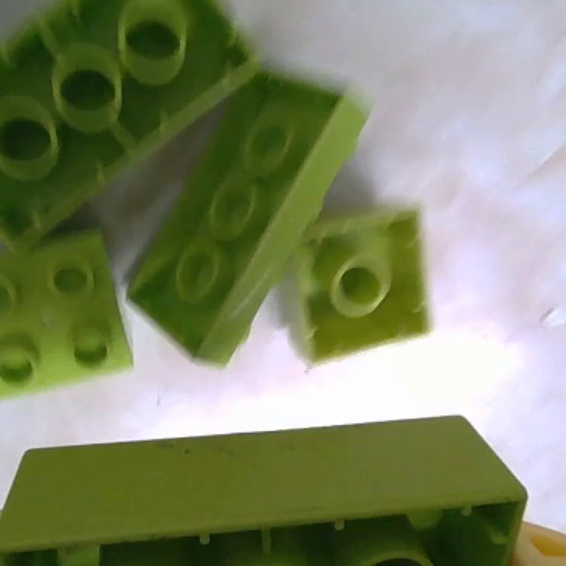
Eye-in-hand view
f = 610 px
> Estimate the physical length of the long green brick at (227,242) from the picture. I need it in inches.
2.4 in
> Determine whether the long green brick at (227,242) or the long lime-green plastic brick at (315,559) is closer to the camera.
The long lime-green plastic brick
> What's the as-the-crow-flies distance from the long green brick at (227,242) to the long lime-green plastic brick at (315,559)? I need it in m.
0.074 m
